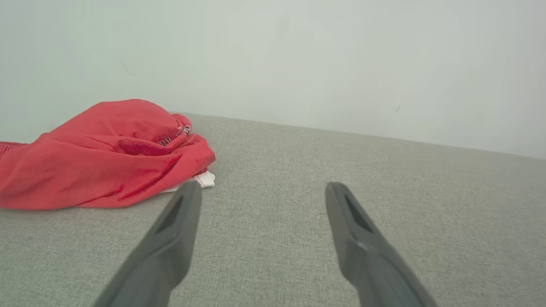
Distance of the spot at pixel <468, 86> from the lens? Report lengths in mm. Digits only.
671
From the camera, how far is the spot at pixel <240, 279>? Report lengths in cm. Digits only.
22
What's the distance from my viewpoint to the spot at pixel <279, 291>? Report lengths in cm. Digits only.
22
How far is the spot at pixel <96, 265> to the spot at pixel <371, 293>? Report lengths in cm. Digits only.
22
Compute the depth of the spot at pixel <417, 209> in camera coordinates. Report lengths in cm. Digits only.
32
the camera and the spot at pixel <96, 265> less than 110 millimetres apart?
No.
